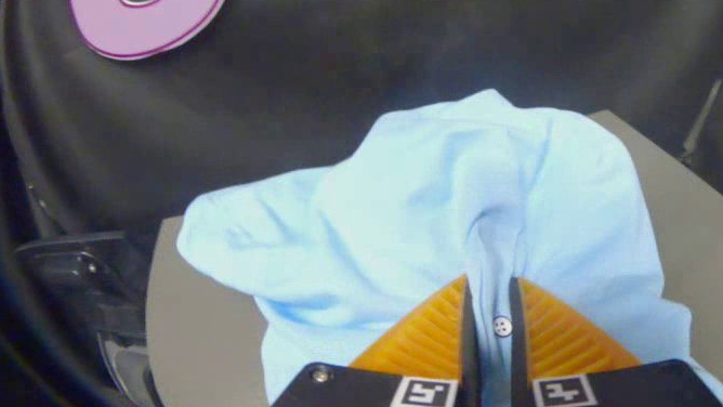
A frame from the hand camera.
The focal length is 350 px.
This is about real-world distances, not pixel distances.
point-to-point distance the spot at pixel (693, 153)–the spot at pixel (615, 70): 64.7 cm
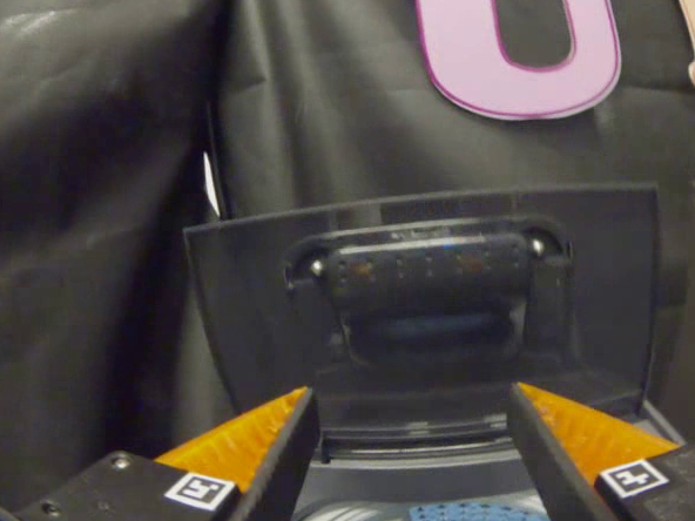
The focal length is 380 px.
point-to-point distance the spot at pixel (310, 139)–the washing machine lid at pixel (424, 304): 31.9 cm
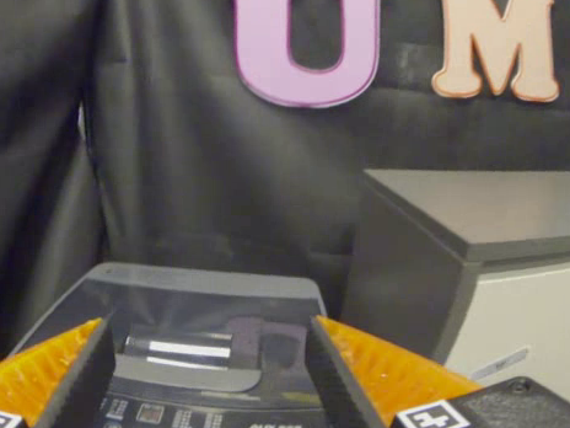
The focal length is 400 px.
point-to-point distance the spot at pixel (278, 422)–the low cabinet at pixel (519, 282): 24.5 cm
